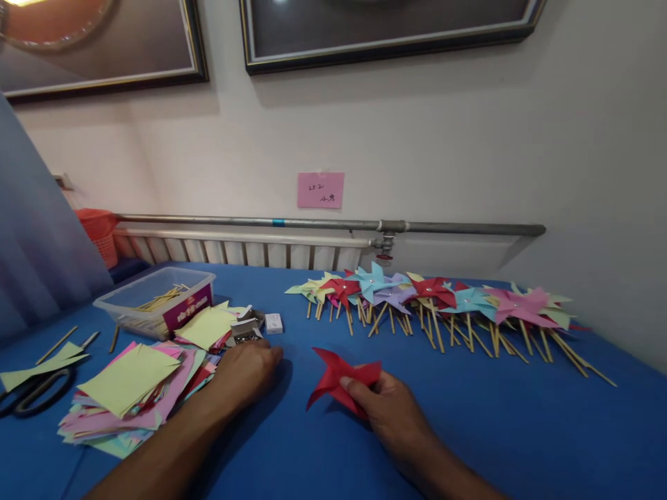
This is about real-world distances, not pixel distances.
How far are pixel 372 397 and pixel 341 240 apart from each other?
56.3cm

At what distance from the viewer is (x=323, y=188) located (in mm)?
735

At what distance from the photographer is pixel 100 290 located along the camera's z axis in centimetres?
54.4

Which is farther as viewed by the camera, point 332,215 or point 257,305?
point 332,215

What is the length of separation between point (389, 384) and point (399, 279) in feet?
1.189

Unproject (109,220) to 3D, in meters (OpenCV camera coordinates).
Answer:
(-0.834, -0.153, 0.657)

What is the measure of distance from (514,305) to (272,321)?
0.496 metres

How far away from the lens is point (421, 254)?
870 millimetres

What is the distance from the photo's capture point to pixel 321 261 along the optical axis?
820mm

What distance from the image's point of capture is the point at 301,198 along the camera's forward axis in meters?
0.746

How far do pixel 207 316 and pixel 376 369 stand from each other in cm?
36.1

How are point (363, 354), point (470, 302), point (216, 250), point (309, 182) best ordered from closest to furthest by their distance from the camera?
point (363, 354), point (470, 302), point (309, 182), point (216, 250)

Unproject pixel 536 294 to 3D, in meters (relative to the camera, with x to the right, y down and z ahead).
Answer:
(0.398, 0.120, 0.553)

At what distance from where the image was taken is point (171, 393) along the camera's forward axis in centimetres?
27.8

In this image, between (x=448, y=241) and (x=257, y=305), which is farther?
(x=448, y=241)

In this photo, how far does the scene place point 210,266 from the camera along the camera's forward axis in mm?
807

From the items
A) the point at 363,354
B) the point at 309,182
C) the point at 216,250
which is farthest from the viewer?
the point at 216,250

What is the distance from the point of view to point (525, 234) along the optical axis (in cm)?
77.0

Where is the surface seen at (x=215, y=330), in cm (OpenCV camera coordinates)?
(-24.1, 22.3, 40.9)

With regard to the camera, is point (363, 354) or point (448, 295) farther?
point (448, 295)

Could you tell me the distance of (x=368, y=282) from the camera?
56.0cm

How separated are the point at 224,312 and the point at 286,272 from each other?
35.5 cm

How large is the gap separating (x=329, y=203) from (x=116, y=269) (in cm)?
95.2
